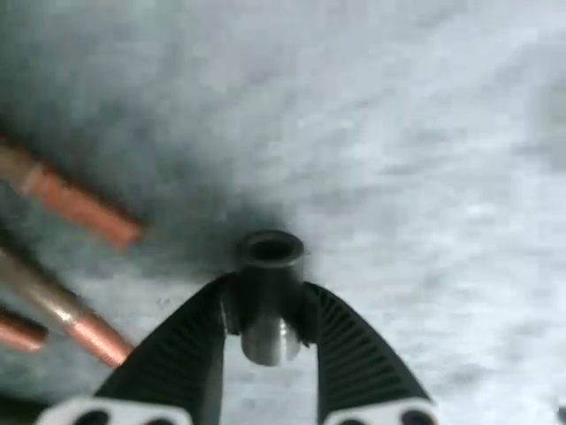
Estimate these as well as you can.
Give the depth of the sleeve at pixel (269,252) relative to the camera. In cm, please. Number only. 11.2
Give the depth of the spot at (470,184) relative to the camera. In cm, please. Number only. 10.9
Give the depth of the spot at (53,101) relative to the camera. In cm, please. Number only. 9.4
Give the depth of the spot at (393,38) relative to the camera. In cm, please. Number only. 8.9
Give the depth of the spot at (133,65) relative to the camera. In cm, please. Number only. 9.0
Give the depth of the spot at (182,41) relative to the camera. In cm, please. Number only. 8.8
